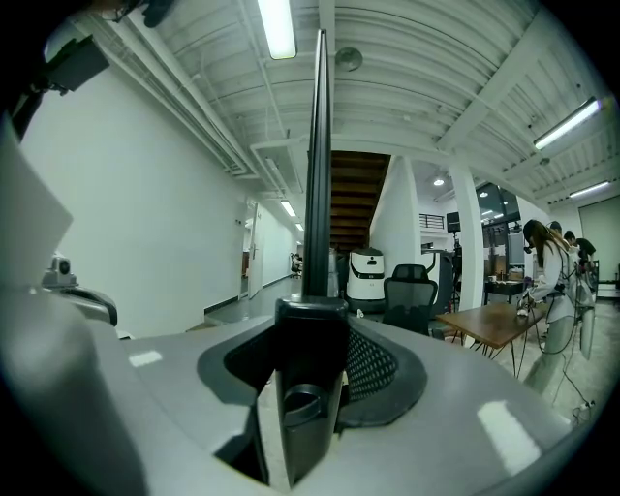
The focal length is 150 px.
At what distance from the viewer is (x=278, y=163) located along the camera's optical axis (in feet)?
7.766

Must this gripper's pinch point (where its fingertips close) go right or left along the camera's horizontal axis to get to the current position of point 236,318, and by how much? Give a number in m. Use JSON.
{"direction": "left", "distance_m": 1.018}

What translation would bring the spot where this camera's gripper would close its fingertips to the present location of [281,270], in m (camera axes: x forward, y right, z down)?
(4.391, -0.911, 0.718)

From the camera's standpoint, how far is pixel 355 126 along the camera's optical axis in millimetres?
1535

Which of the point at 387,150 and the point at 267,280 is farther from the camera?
the point at 267,280

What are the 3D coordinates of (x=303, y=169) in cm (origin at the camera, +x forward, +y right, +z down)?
(228.1, -11.7, -129.3)

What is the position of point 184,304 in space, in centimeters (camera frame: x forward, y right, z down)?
(137.3, -152.2, 70.7)

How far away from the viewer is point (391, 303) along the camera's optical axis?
4.293ft

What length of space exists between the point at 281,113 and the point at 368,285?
269.1cm

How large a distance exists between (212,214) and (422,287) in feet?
9.008

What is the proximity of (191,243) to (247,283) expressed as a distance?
1692mm

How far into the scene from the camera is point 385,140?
4.900 feet

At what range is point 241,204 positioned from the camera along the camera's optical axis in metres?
2.603

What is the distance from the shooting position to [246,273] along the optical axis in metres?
2.999

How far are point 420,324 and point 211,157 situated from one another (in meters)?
3.233

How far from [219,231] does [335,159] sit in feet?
6.842

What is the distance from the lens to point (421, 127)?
4.250ft

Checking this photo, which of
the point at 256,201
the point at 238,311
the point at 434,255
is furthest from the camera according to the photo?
the point at 256,201

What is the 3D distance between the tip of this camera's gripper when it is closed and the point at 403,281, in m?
1.555

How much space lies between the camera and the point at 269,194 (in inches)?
124.82

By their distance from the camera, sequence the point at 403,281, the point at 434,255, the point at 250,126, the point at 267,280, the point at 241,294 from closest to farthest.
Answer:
the point at 403,281, the point at 250,126, the point at 434,255, the point at 241,294, the point at 267,280

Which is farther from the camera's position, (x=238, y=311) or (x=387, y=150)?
(x=238, y=311)

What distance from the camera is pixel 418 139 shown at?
150.6 centimetres

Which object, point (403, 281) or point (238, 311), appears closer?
point (403, 281)

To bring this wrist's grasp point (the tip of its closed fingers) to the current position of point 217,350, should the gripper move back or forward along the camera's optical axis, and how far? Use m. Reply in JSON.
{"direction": "back", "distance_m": 0.052}

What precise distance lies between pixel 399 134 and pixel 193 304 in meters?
3.516

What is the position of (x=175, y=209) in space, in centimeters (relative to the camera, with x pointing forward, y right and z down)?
(127.2, -151.2, -41.0)
